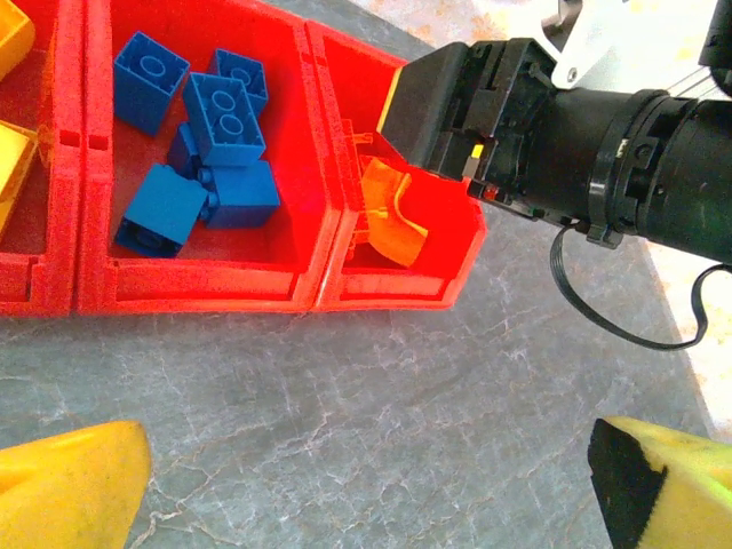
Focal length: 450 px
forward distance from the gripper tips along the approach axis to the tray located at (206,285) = 133 millimetres
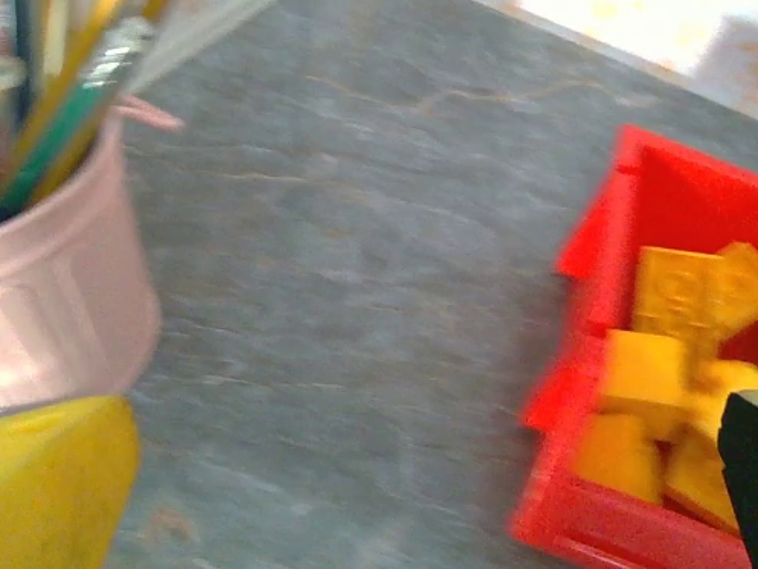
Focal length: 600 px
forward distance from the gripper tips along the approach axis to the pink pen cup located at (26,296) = 73 millimetres
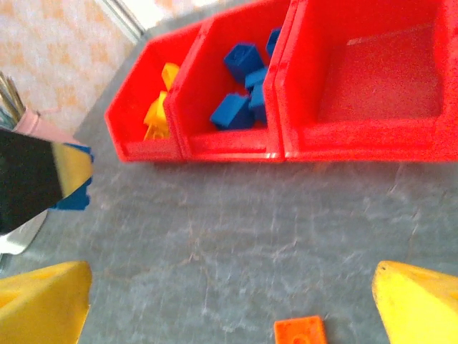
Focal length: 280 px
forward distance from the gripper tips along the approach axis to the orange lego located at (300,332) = 52 millimetres
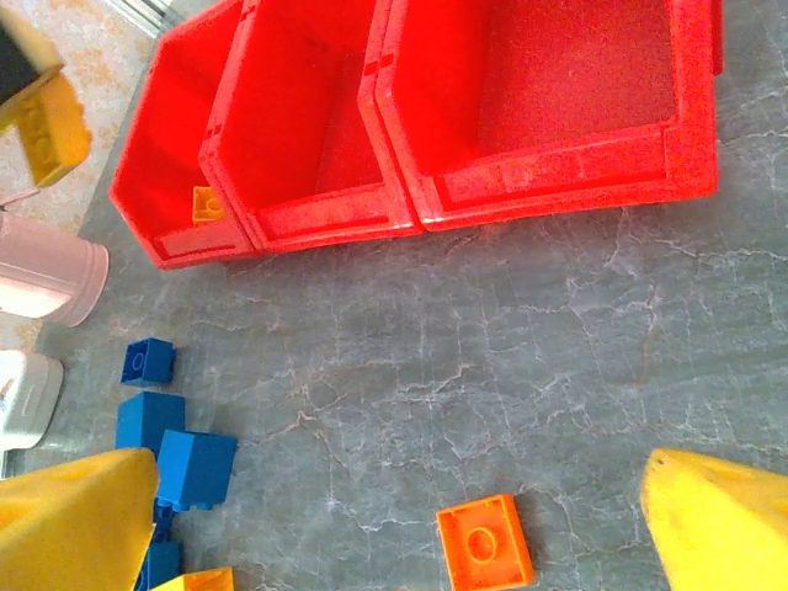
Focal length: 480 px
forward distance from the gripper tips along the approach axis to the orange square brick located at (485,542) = 60 millimetres
